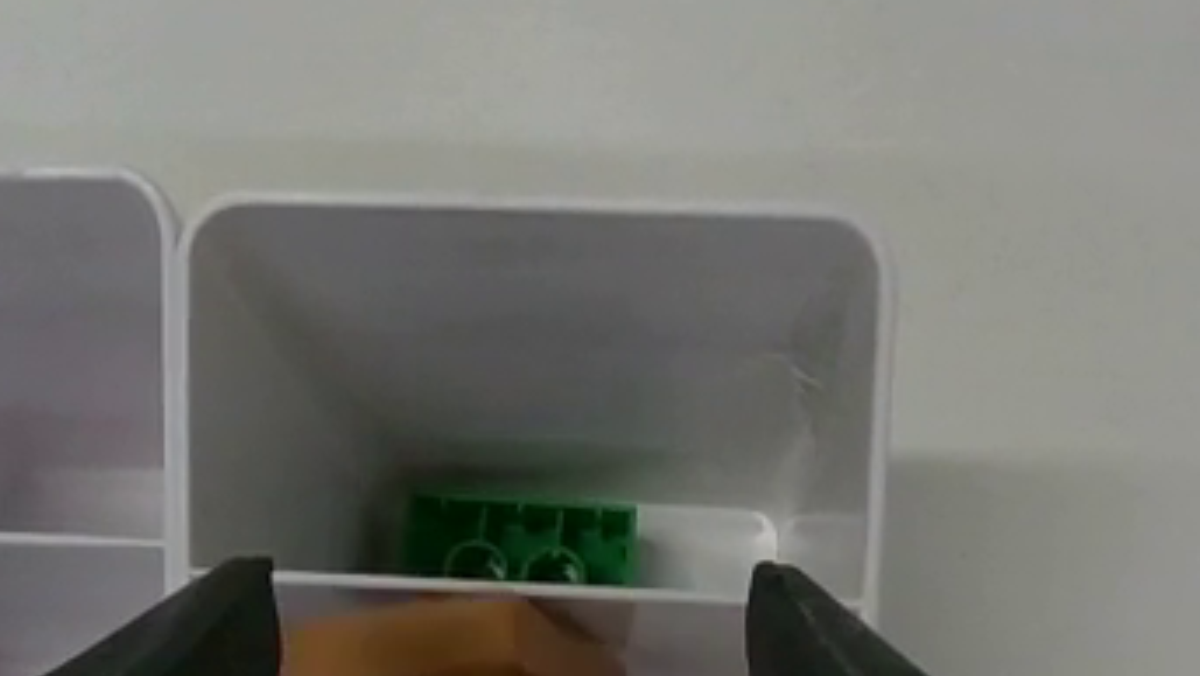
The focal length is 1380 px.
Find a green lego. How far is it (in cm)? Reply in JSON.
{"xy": [463, 537], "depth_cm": 28.1}
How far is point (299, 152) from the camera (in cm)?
34.6
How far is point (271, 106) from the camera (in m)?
0.35
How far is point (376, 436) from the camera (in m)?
0.27
